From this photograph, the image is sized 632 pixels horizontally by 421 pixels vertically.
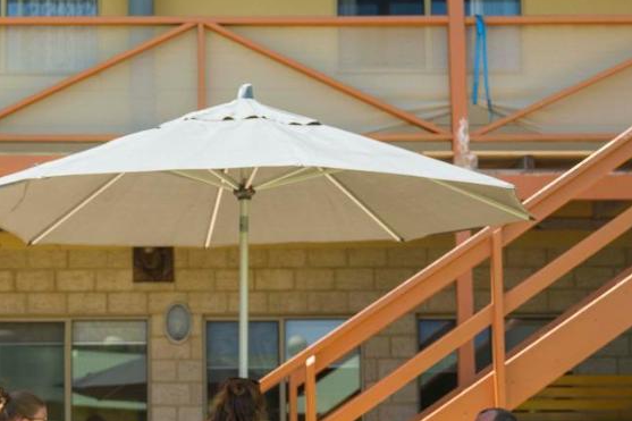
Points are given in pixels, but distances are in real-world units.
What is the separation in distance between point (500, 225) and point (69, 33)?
154 inches

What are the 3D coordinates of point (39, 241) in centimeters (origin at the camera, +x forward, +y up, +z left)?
(801, -15, 141)

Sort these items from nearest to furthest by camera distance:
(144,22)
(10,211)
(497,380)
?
1. (10,211)
2. (497,380)
3. (144,22)

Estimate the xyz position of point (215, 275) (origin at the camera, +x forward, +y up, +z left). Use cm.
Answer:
(1192, -49, 76)

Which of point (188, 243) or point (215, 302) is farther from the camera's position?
point (215, 302)

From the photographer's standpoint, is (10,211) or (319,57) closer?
(10,211)

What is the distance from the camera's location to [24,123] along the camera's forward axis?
413 inches

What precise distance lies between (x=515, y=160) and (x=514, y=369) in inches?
100

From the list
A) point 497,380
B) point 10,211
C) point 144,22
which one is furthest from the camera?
point 144,22

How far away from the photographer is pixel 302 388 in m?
12.3

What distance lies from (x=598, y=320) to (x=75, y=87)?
3.78 meters

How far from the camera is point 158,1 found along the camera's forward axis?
478 inches

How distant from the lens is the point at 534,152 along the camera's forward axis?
10.7 m

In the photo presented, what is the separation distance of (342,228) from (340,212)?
189 mm

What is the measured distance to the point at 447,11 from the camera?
1130cm

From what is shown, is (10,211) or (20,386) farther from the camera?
(20,386)

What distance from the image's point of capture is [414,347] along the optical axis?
1213 cm

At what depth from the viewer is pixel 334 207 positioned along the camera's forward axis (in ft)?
26.8

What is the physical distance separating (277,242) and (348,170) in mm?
1764

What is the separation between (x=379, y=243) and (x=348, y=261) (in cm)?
27

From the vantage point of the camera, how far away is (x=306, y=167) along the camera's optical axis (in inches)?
265

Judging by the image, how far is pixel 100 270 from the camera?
1186 centimetres

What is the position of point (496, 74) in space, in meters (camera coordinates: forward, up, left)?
(10.94, 0.92, -1.21)
